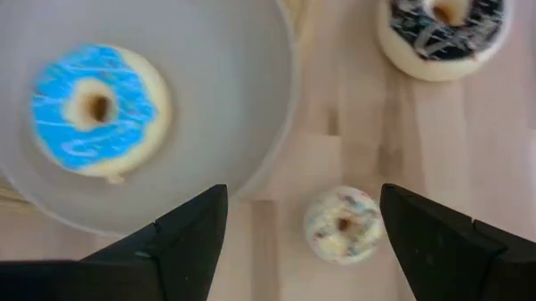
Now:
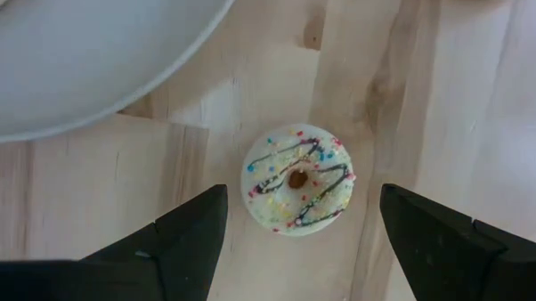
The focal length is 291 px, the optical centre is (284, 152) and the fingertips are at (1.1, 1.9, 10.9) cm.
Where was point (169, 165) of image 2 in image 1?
[255, 229]
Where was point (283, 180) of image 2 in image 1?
[333, 226]
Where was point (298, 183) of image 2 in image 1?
[343, 226]
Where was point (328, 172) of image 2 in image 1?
[363, 216]
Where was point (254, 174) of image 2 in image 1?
[313, 226]
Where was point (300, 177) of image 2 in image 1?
[344, 222]
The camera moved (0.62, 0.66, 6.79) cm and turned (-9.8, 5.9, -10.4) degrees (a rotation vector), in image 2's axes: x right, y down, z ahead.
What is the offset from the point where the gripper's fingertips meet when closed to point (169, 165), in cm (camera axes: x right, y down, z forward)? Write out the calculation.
In image 1: (255, 229)
Lens distortion: small
With the camera's turn undone = (255, 229) rotated by (9.8, -5.9, 10.4) degrees = (217, 170)
Disparity in x = 217 - 169 = 48 px
Pixels from centre = 217 - 284 = -67 px
Depth = (focal length × move right - pixels from centre × move ahead) / disparity = (291 × 0.62 - (-67) × 6.79) / 48 = (180.42 - (-454.93)) / 48 = 635.35 / 48 = 13.2 cm
Right of the camera = (x - centre x) × depth / focal length = (169 - 284) × 13.2 / 291 = -5.2 cm
Down from the camera = (y - centre y) × depth / focal length = (165 - 152) × 13.2 / 291 = 0.6 cm
From the fingertips = (right, down, depth) - fingertips = (-5.2, 0.6, 13.2) - (1.1, 1.9, 10.9) = (-6.3, -1.3, 2.3) cm
Would closing now pinch that exact spot? no
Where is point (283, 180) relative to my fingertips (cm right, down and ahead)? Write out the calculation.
In image 1: (333, 226)
Lens distortion: small
With the camera's turn undone = (333, 226) rotated by (9.8, -5.9, 10.4) degrees = (293, 179)
Disparity in x = 293 - 283 = 10 px
Pixels from centre = 293 - 284 = 9 px
Depth = (focal length × move right - pixels from centre × move ahead) / disparity = (291 × 0.62 - 9 × 6.79) / 10 = (180.42 - 61.11) / 10 = 119.31 / 10 = 11.9 cm
Right of the camera = (x - centre x) × depth / focal length = (283 - 284) × 11.9 / 291 = 0.0 cm
Down from the camera = (y - centre y) × depth / focal length = (180 - 152) × 11.9 / 291 = 1.1 cm
From the fingertips = (right, down, depth) - fingertips = (0.0, 1.1, 11.9) - (1.1, 1.9, 10.9) = (-1.1, -0.8, 1.0) cm
Would closing now pinch that exact spot? maybe
